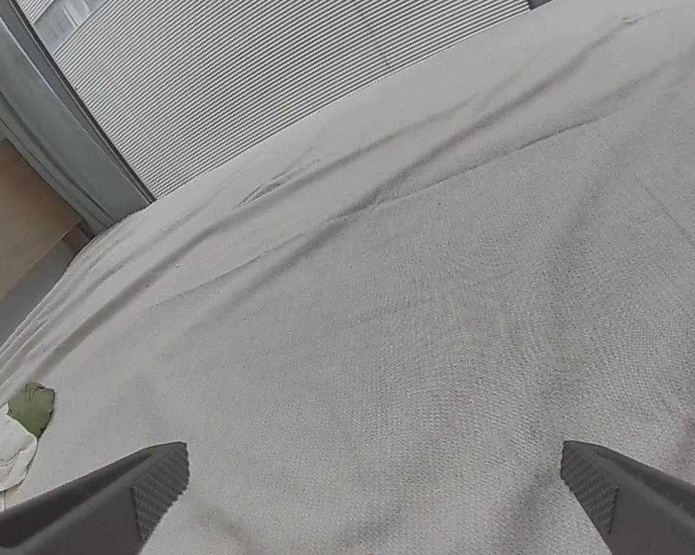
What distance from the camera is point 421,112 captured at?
535 millimetres

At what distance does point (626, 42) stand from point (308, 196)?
44.7cm

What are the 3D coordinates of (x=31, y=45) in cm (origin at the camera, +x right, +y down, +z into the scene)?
(-102.3, -71.0, 98.7)

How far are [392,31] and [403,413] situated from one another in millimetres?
1044

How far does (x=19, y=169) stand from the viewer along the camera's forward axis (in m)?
1.106

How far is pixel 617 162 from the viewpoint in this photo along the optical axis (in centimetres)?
25.0

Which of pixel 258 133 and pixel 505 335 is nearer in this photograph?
pixel 505 335

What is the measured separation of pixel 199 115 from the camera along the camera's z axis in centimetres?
113.6

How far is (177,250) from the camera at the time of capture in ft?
2.021

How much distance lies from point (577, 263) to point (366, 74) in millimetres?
986

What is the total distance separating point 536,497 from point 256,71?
117.4 centimetres

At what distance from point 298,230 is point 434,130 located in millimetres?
200

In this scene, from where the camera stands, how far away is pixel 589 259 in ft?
0.683

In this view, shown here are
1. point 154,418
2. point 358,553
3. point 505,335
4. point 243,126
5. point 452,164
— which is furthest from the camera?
point 243,126

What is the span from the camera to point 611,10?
1.620 ft

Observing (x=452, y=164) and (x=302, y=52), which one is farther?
(x=302, y=52)

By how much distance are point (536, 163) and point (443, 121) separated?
196 mm

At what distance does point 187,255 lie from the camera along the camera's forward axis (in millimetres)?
573

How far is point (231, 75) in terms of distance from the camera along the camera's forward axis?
3.481 feet

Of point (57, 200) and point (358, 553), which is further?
point (57, 200)

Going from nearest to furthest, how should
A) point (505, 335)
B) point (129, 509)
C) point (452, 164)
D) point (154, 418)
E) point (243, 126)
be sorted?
point (129, 509) → point (505, 335) → point (154, 418) → point (452, 164) → point (243, 126)

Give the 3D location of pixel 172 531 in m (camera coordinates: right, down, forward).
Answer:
(-0.109, 0.157, 0.221)

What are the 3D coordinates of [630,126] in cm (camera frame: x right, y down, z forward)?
(22.8, -11.9, 26.9)
